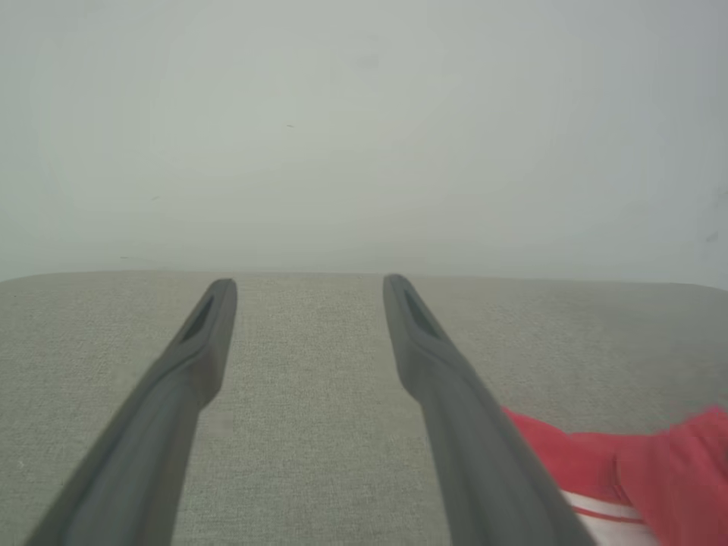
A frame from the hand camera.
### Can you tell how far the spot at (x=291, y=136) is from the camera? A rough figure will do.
21 inches.

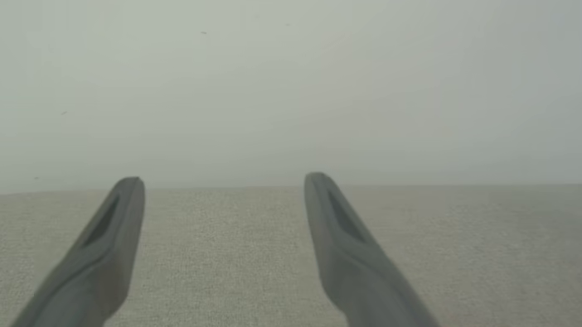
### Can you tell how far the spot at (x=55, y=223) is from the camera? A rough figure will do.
16 inches.

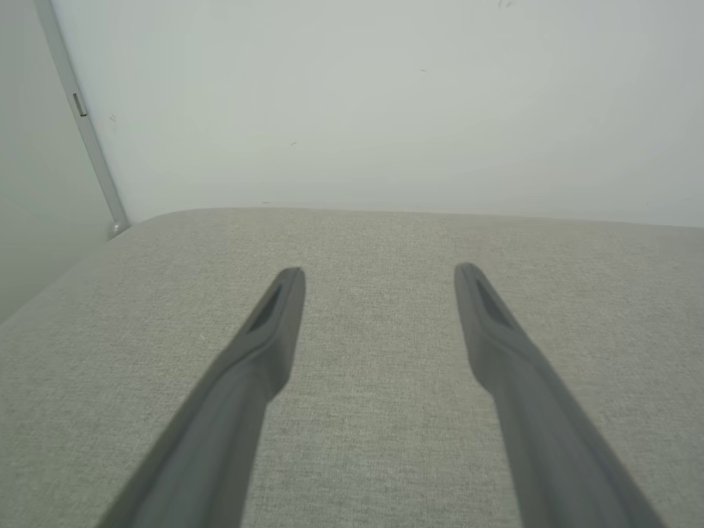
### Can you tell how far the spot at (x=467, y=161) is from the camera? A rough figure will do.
24 inches.

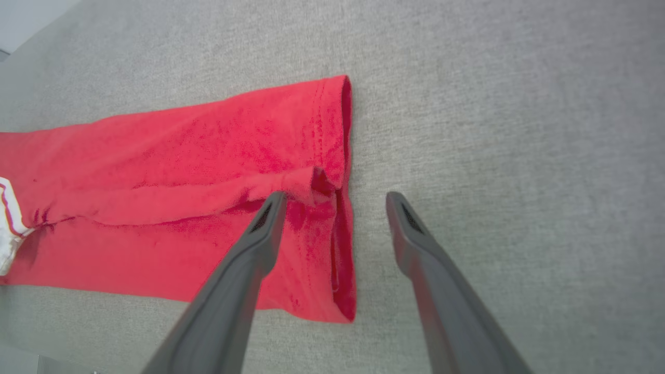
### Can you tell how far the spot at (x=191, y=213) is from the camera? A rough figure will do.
6 inches.

